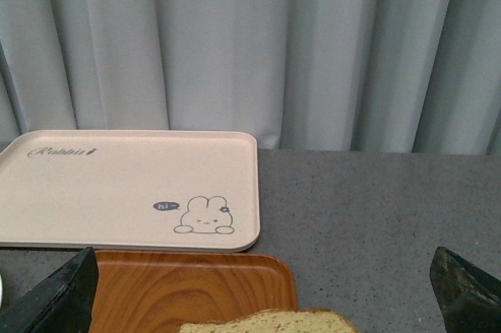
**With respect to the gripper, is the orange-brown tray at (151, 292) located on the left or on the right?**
Left.

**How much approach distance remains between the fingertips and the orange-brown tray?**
Around 199 mm.

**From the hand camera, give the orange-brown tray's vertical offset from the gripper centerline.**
230 mm down.

